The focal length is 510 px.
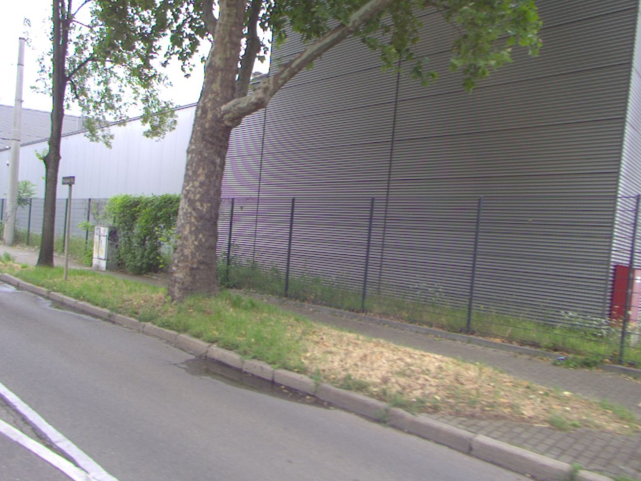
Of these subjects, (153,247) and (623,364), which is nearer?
(623,364)

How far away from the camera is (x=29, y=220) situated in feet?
86.5

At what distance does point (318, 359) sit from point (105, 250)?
14372mm

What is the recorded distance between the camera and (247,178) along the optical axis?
18889 millimetres

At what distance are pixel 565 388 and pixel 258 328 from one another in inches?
170

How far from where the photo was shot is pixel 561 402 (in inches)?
236

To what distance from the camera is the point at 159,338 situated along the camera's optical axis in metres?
8.23

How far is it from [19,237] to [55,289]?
755 inches

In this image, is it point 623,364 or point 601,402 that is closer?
point 601,402

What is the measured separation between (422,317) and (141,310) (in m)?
5.72

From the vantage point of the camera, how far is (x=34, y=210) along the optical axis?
85.1 ft

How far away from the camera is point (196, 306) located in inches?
339

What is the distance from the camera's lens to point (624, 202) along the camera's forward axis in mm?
11314

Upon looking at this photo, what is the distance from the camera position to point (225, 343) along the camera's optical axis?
739 centimetres

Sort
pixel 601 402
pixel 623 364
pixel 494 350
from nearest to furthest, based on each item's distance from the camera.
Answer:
pixel 601 402 < pixel 623 364 < pixel 494 350

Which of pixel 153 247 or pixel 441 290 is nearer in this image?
pixel 441 290

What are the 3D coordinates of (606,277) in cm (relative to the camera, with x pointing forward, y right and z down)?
(1085, 590, 75)

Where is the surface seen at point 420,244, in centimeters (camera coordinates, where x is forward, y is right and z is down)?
(1381, 267, 11)

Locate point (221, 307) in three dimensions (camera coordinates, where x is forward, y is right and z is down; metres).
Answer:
(8.67, -1.72, 1.13)

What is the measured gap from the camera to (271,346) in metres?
7.03

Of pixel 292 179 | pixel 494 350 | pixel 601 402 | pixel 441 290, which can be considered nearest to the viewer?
pixel 601 402

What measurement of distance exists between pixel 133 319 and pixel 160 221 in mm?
8674

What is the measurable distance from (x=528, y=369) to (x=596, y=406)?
6.07 feet
